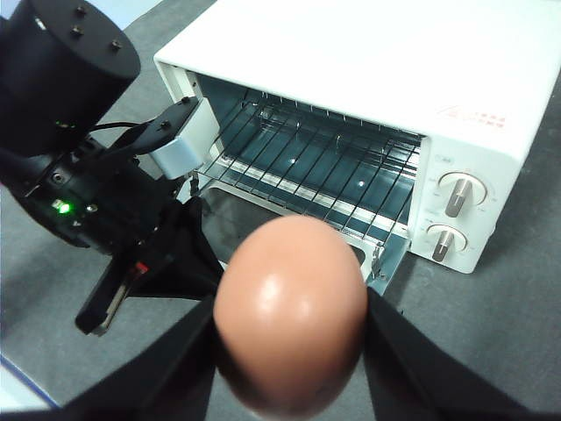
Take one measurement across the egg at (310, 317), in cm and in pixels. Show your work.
True size ≈ 3.9 cm
Edge pixels: (214, 317), (365, 317)
Size in the image = 365 - 214 = 151 px
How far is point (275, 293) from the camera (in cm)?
9.2
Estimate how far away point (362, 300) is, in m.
0.10
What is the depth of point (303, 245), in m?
0.10
